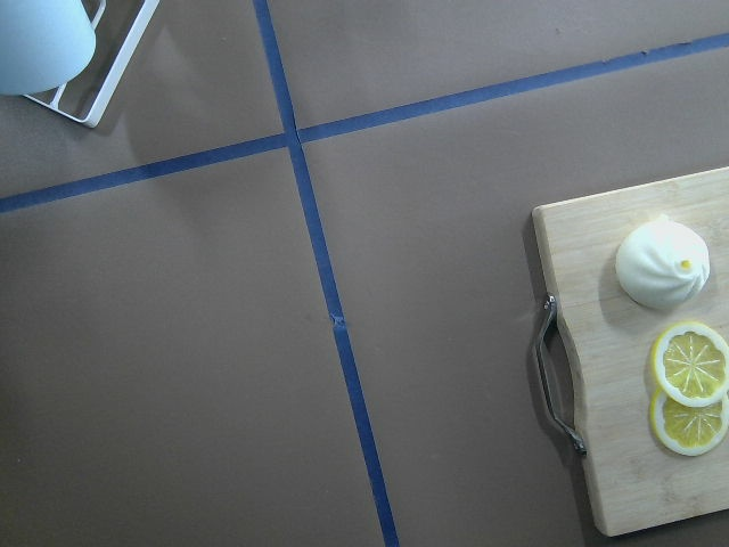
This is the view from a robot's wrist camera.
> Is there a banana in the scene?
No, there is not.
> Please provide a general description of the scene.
A wooden board with a metal handle rests on a brown surface marked with crossing lines of blue tape, and it holds a white bun and slices of lemon. In the upper left corner, a pale blue object is partly visible beside a white rack-like frame.
> In this picture, how far from the camera is the surface at (x=699, y=279)? In centimetres, please. Just the number.
34.1
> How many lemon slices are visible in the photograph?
There are two lemon slices.
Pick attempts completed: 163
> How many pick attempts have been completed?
A total of 163 pick attempts have been completed.
